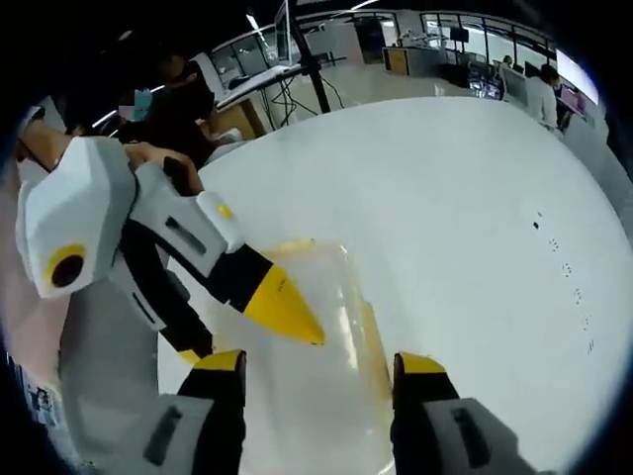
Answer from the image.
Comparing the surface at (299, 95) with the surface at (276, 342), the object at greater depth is the surface at (299, 95).
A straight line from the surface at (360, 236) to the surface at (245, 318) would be 16.2 centimeters long.
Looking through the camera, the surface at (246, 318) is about 22.0 centimeters away.
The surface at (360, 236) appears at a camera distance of 23.7 centimeters.
